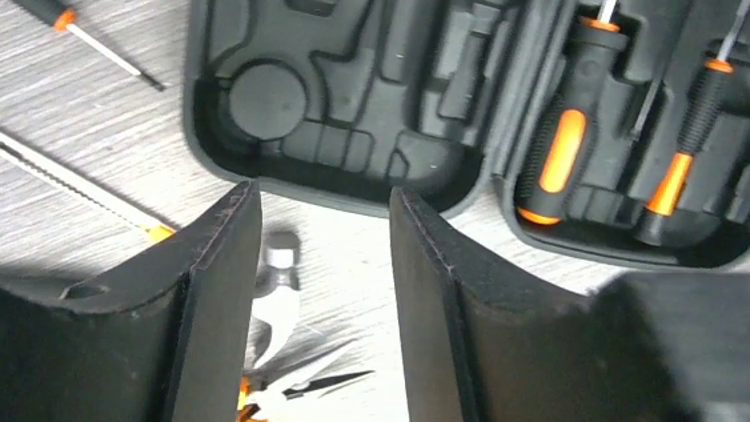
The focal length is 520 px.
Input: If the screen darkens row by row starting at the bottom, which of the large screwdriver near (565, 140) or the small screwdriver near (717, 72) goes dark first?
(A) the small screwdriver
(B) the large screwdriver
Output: B
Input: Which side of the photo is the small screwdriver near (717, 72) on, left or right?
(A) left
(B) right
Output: B
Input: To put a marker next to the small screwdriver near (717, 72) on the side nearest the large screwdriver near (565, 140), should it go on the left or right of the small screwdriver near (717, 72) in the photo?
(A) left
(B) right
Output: A
